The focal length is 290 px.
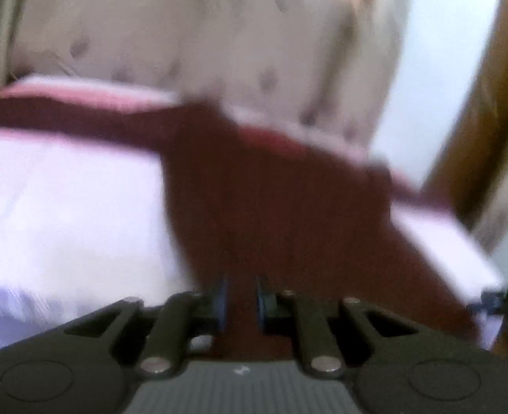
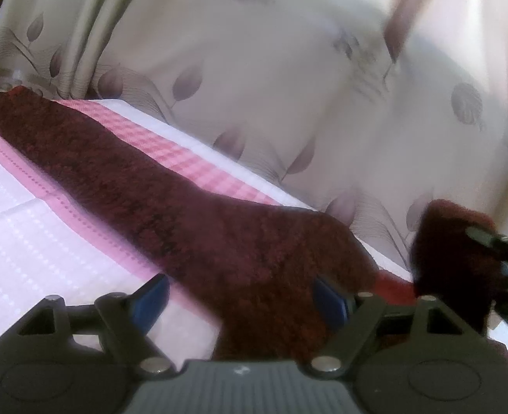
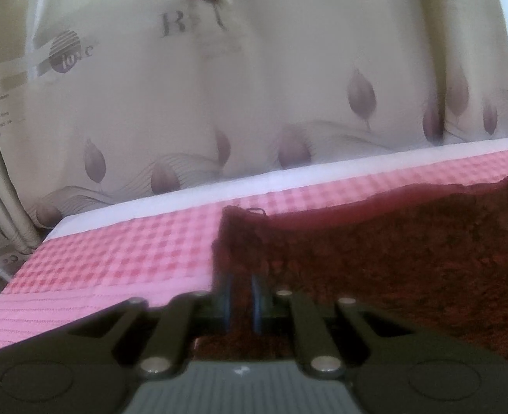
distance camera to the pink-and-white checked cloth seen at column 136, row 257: 356 mm
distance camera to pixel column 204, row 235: 370 mm
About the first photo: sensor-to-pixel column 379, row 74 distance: 768 mm
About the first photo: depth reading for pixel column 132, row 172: 339 mm
